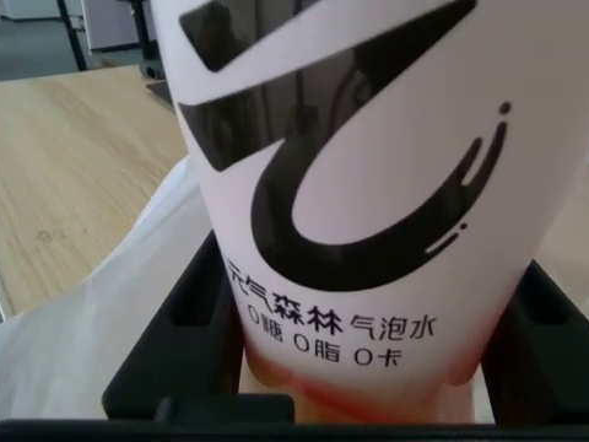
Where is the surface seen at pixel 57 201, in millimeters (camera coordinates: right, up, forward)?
(-165, 13, 293)

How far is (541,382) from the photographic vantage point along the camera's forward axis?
0.219ft

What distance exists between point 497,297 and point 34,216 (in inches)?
11.54

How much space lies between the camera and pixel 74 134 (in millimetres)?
399

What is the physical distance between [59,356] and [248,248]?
5.93 inches

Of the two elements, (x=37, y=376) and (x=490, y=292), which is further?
(x=37, y=376)

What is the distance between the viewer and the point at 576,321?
0.076 meters

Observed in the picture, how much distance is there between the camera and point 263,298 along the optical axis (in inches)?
2.84

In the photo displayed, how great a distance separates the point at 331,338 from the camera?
0.070 m

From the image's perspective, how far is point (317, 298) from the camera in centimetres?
6.6

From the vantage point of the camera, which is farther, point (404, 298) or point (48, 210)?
point (48, 210)

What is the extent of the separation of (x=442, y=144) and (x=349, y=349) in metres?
0.039

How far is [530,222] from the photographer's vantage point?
59mm

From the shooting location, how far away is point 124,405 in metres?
0.065

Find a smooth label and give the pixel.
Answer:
(352, 160)

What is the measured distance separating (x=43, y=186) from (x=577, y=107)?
346 mm

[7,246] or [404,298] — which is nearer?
[404,298]

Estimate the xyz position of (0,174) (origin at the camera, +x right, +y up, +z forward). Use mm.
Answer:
(-228, 36, 330)
